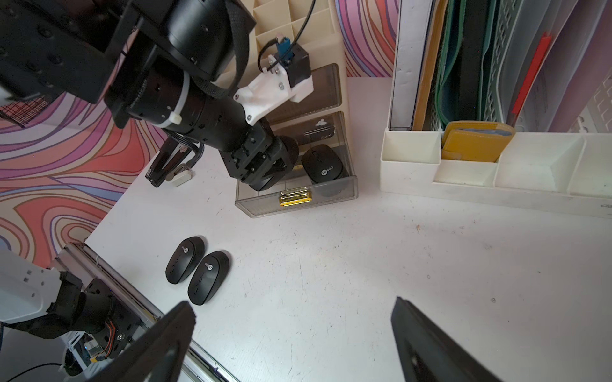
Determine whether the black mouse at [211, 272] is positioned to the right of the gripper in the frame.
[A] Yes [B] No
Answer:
B
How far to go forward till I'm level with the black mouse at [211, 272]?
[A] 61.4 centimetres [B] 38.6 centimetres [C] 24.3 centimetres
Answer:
C
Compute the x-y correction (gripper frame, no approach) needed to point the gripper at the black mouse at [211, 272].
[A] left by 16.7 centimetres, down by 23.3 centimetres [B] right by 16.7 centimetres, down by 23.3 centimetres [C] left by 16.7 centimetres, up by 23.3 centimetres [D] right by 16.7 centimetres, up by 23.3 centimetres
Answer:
A
